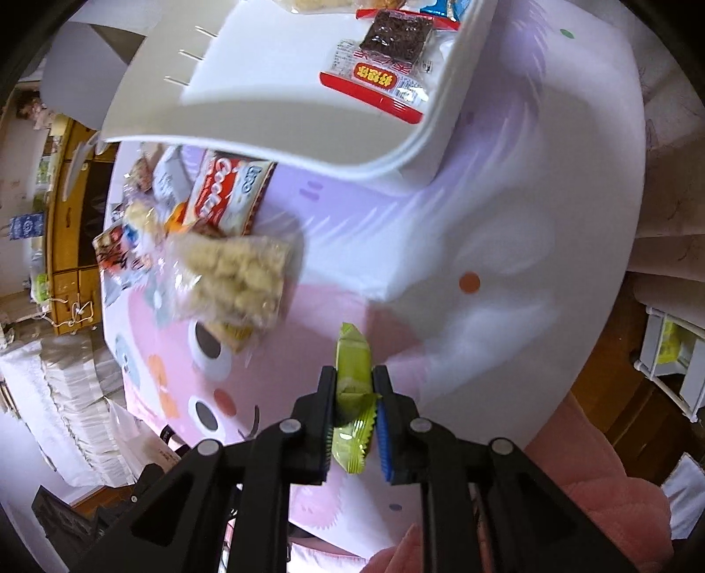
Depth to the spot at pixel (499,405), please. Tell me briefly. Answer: Roughly 0.154 m from the viewpoint.
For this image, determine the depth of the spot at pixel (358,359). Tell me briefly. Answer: Roughly 0.112 m.
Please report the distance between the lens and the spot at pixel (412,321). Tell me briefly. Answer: It's about 0.164 m away.
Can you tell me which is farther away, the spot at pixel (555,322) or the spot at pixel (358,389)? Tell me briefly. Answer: My answer is the spot at pixel (555,322).
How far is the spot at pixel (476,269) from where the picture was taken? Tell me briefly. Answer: Roughly 0.144 m from the viewpoint.
